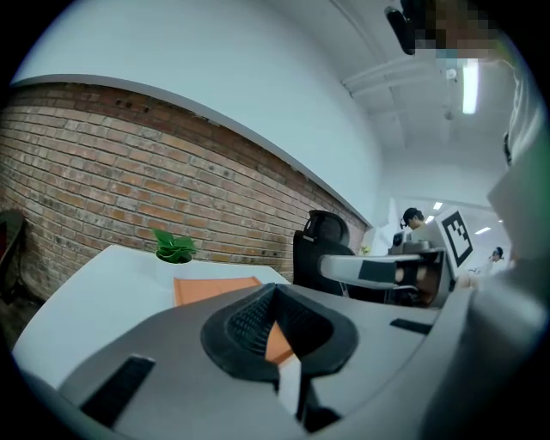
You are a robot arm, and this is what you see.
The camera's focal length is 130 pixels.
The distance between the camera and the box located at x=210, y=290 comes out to 11 in.
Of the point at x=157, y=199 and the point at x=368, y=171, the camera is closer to the point at x=157, y=199.
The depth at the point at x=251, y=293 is 4 in.
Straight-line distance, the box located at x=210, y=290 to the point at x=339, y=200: 55 in.
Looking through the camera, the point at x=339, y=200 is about 52 in away.
